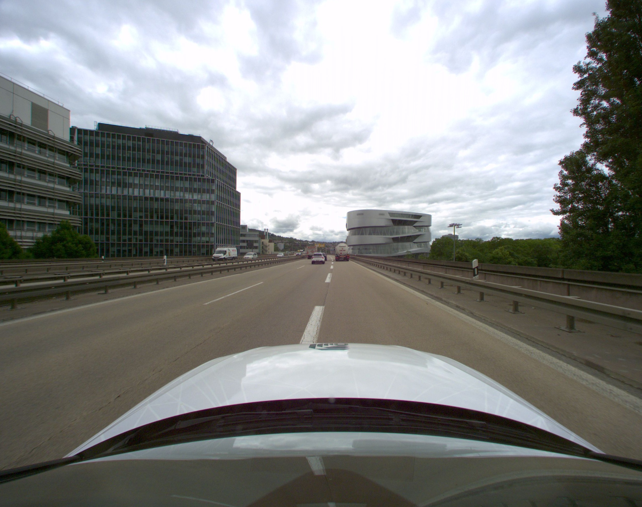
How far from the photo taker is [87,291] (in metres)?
9.33

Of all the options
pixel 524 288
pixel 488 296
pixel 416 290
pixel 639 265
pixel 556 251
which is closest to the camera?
pixel 524 288

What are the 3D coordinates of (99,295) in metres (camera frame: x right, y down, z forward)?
(-8.45, 1.59, 8.99)

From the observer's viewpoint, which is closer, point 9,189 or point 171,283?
point 171,283

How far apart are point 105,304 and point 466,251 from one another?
73.6 metres

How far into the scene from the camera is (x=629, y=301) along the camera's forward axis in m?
4.29

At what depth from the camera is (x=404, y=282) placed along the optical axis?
1186 centimetres

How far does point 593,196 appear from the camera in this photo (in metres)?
13.4

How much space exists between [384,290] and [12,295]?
11.3 m

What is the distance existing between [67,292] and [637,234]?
24367 mm

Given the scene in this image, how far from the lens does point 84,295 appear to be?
29.3ft

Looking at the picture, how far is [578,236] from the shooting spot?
13.2m

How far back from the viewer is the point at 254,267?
82.9 ft

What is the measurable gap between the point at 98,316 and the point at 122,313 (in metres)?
0.50

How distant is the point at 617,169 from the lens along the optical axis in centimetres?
1282

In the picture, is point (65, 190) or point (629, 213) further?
point (65, 190)

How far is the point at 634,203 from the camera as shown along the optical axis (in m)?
11.1

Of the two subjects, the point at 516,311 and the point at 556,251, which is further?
the point at 556,251

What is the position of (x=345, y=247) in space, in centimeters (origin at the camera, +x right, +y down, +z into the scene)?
(377, -80, 4421)

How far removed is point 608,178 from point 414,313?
16.5 meters

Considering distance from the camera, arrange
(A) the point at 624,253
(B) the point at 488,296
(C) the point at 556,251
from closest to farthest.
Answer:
(B) the point at 488,296, (A) the point at 624,253, (C) the point at 556,251

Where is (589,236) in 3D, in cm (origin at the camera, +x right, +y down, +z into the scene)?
(1388, -83, 1263)

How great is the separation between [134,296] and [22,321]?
3.22m
